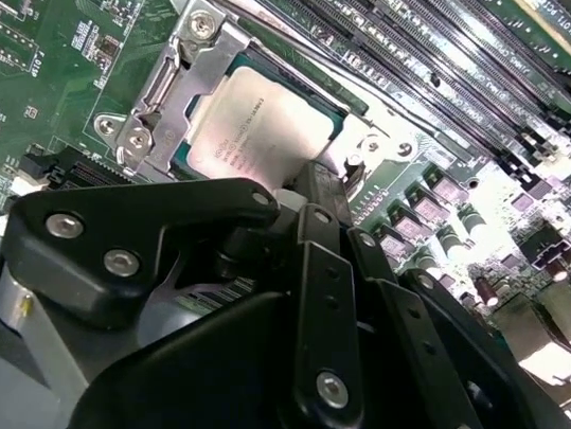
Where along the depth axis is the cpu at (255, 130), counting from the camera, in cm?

about 14.4 cm

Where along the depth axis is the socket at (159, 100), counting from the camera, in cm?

about 14.1 cm

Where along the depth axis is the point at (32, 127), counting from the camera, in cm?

about 15.4 cm

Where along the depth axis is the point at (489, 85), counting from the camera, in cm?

about 14.0 cm

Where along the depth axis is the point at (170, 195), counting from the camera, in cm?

about 9.6 cm

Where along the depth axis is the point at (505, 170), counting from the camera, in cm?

about 14.8 cm

